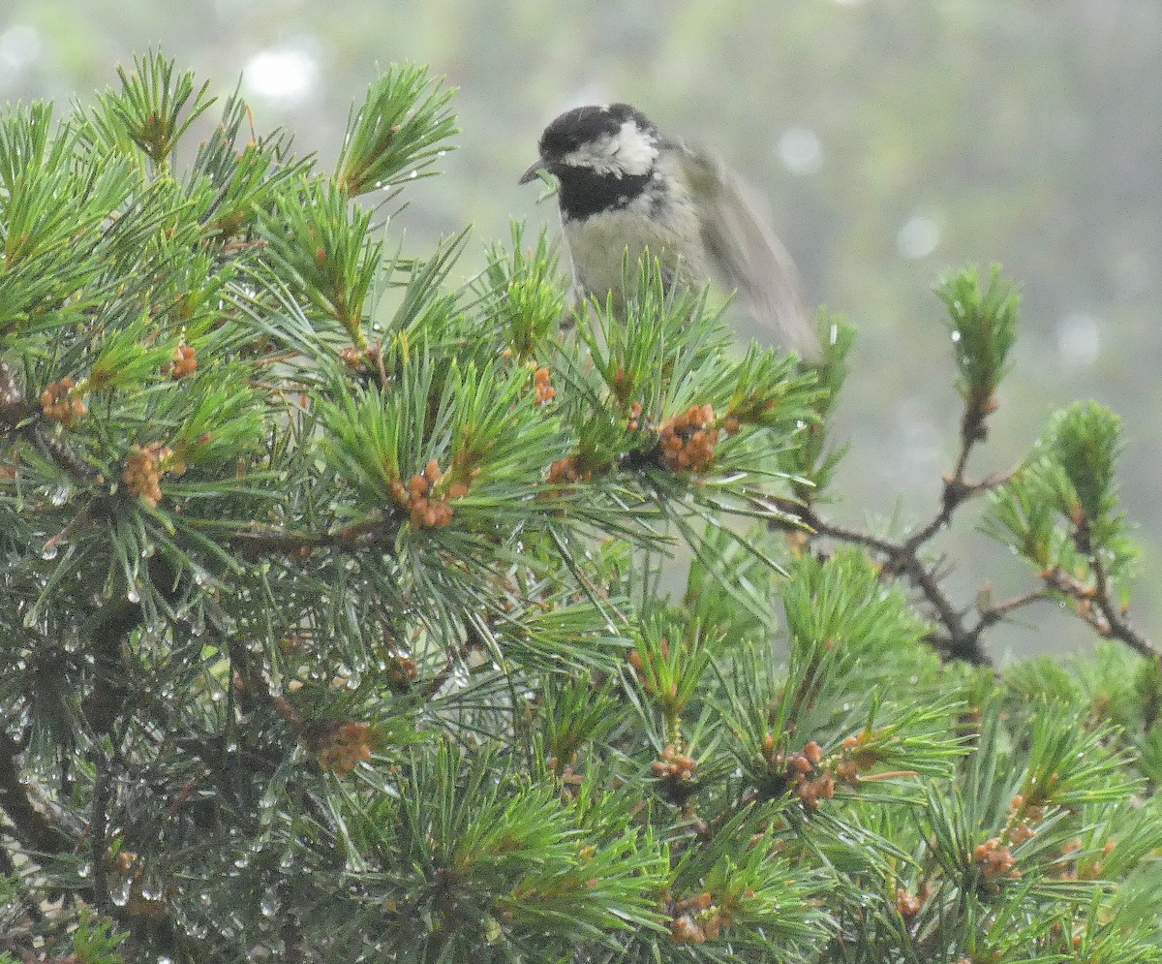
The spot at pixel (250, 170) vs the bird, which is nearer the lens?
The spot at pixel (250, 170) is in front.
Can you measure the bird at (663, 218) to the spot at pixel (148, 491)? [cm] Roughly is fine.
The distance is about 18 centimetres.
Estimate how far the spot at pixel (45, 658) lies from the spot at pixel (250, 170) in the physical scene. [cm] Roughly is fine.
Roughly 6 centimetres.
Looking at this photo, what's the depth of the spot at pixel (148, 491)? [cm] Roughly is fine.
Around 21 centimetres.
